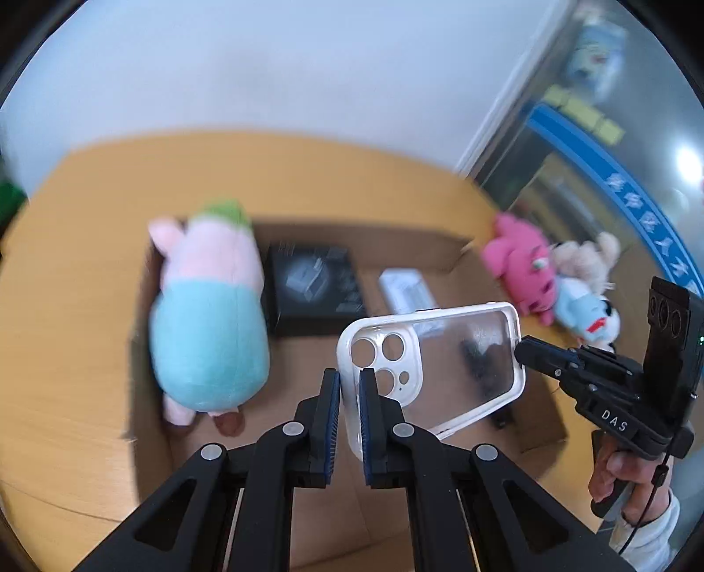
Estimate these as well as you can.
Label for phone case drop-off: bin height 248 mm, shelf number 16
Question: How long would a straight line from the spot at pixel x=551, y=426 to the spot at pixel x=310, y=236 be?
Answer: ~40.6cm

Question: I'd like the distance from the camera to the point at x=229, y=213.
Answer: ~21.7cm

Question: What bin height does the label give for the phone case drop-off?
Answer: The label gives a bin height of 248 mm.

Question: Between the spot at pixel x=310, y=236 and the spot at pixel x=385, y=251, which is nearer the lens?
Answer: the spot at pixel x=310, y=236

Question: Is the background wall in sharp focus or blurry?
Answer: The background wall is blurry.

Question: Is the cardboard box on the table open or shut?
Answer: The cardboard box is open.

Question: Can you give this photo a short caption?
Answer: A gripper reaches toward a clear phone case above a cardboard box holding a plush toy and other small items.

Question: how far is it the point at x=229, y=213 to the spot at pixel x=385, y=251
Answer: ~22.3cm

